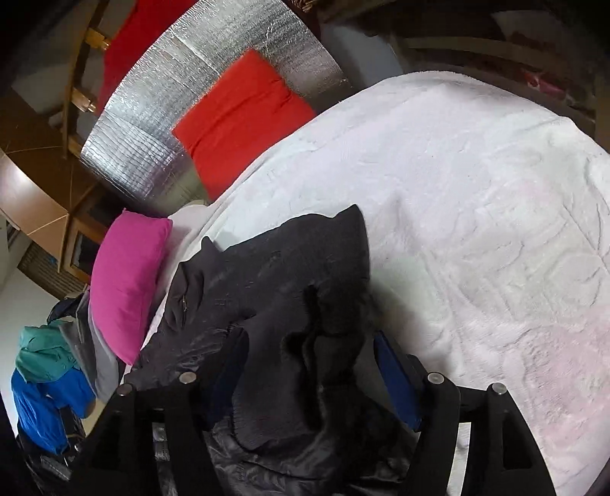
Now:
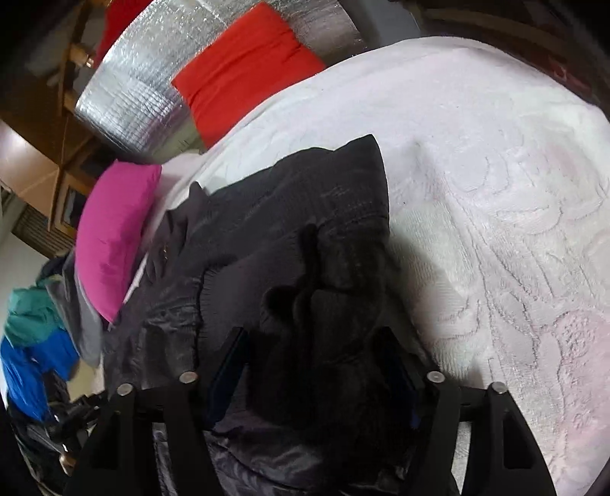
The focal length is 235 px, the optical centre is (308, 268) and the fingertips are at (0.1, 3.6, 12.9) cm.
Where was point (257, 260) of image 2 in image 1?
[273, 312]
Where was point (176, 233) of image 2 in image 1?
[194, 286]
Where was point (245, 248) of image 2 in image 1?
[262, 303]
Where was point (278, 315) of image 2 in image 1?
[294, 354]
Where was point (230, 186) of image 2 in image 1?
[241, 243]
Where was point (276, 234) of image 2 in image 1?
[287, 291]
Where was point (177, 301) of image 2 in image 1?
[208, 348]
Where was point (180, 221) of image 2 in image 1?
[196, 275]
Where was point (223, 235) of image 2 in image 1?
[240, 290]
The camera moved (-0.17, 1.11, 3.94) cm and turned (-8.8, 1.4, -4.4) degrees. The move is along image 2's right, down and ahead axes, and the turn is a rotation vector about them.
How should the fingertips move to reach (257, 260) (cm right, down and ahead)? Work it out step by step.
In image 1: (273, 312)
Lens distortion: too large to triangulate
Depth by eye ≈ 13.8 cm
Right of the camera = (x − centre x) × depth ÷ focal length = (257 − 308) × 13.8 ÷ 235 = -3.0 cm
Down from the camera = (y − centre y) × depth ÷ focal length = (260 − 268) × 13.8 ÷ 235 = -0.5 cm
From the fingertips = (right, down, depth) − fingertips = (-3.0, -0.5, 13.8) − (0.1, 3.6, 12.9) = (-3.1, -4.1, 0.9) cm
Between the fingers? no
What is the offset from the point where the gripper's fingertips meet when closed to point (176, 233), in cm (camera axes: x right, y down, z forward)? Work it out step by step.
In image 1: (194, 286)
Lens distortion: too large to triangulate
Depth by eye ≈ 28.6 cm
Right of the camera ≈ -18.2 cm
Down from the camera ≈ -4.8 cm
From the fingertips = (right, down, depth) − fingertips = (-18.2, -4.8, 28.6) − (0.1, 3.6, 12.9) = (-18.3, -8.4, 15.7) cm
Between the fingers? no
